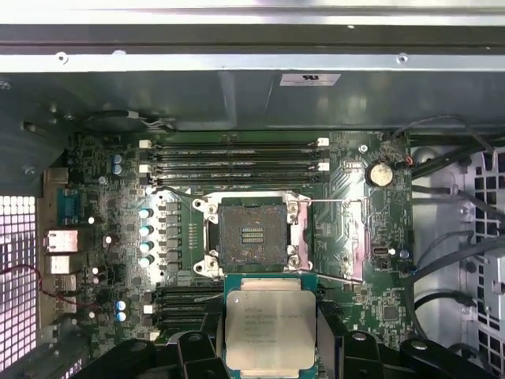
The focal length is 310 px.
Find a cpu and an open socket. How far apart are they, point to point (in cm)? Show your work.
Cpu: at (268, 317), depth ≈ 14.4 cm
Open socket: at (251, 234), depth ≈ 27.4 cm
Difference across the image ≈ 2.3 cm
Depth difference = 27.4 − 14.4 = 13.0 cm
Total distance = √(difference across the image² + depth difference²) = √(2.3² + 13.0²) = 13.2 cm
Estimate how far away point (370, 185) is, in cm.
28.1
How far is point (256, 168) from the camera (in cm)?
27.7
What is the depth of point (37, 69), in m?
0.126
